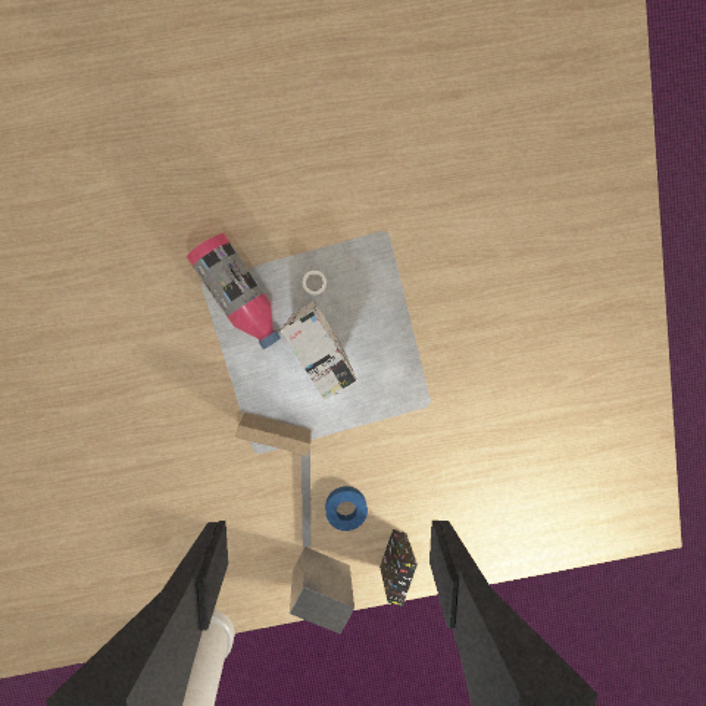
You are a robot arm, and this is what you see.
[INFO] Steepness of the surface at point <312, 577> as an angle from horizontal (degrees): 90
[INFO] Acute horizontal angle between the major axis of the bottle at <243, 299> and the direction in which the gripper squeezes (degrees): 57
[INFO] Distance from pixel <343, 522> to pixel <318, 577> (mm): 85
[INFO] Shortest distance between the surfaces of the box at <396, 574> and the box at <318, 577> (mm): 48
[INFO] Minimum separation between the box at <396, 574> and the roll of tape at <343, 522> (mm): 53
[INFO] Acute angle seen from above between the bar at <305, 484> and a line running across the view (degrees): 90
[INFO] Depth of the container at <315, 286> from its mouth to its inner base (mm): 16
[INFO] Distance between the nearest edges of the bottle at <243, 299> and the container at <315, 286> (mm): 51
